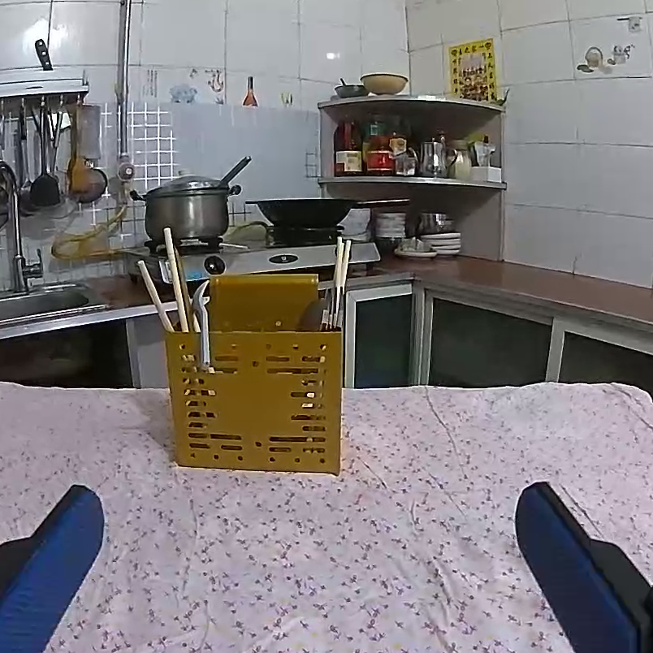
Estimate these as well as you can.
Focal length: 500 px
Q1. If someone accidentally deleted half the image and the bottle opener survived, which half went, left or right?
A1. Right.

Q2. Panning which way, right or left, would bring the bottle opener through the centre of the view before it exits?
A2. Left.

